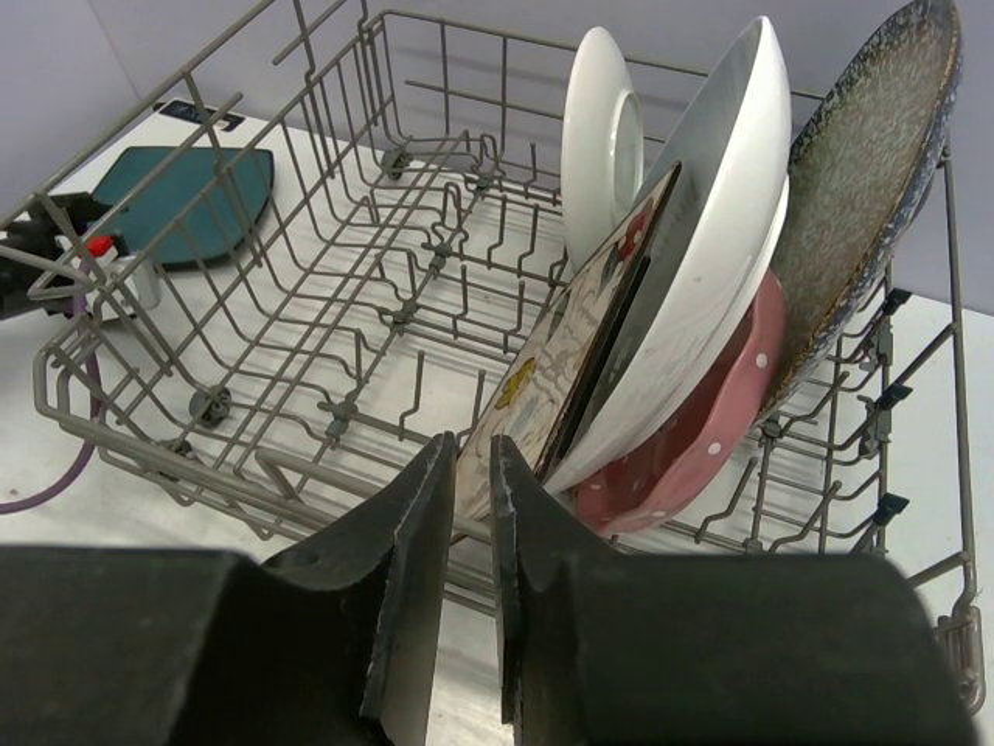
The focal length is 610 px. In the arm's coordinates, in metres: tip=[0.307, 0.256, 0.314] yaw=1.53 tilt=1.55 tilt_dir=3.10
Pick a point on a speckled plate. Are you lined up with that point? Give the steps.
Speckled plate: pixel (864, 156)
Where the gripper would land, going straight down: (493, 692)
Gap right in the picture ≈ 0.211 m
Gap up in the picture ≈ 0.228 m
Picture right, in the arm's axes = (cos(yaw), sin(yaw)) = (cos(1.53), sin(1.53)) = (0.041, 0.999)
Picture up, in the arm's axes = (-sin(yaw), cos(yaw)) = (-0.999, 0.041)
Move = gap right × picture right + gap up × picture up = 0.211 × (0.041, 0.999) + 0.228 × (-0.999, 0.041) = (-0.219, 0.220) m
Goal = tip + move = (0.307, 0.256) + (-0.219, 0.220) = (0.088, 0.476) m
Distance to move = √((-0.219)² + 0.220²) = 0.310 m
Lined up (within 0.02 m)? 0.310 ≥ 0.02, so no
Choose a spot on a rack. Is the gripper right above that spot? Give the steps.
Rack: pixel (277, 415)
Where the gripper would land, going straight down: (493, 692)
Gap right in the picture ≈ -0.171 m
Gap up in the picture ≈ 0.194 m
Picture right, in the arm's axes = (cos(yaw), sin(yaw)) = (cos(1.53), sin(1.53)) = (0.041, 0.999)
Picture up, in the arm's axes = (-sin(yaw), cos(yaw)) = (-0.999, 0.041)
Move = gap right × picture right + gap up × picture up = -0.171 × (0.041, 0.999) + 0.194 × (-0.999, 0.041) = (-0.201, -0.163) m
Goal = tip + move = (0.307, 0.256) + (-0.201, -0.163) = (0.106, 0.093) m
Distance to move = √((-0.201)² + (-0.163)²) = 0.259 m
Lined up (within 0.02 m)? 0.259 ≥ 0.02, so no
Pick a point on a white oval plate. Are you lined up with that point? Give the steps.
White oval plate: pixel (601, 163)
Where the gripper would land, going straight down: (493, 692)
Gap right in the picture ≈ 0.076 m
Gap up in the picture ≈ 0.296 m
Picture right, in the arm's axes = (cos(yaw), sin(yaw)) = (cos(1.53), sin(1.53)) = (0.041, 0.999)
Picture up, in the arm's axes = (-sin(yaw), cos(yaw)) = (-0.999, 0.041)
Move = gap right × picture right + gap up × picture up = 0.076 × (0.041, 0.999) + 0.296 × (-0.999, 0.041) = (-0.293, 0.088) m
Goal = tip + move = (0.307, 0.256) + (-0.293, 0.088) = (0.014, 0.344) m
Distance to move = √((-0.293)² + 0.088²) = 0.306 m
Lined up (within 0.02 m)? 0.306 ≥ 0.02, so no
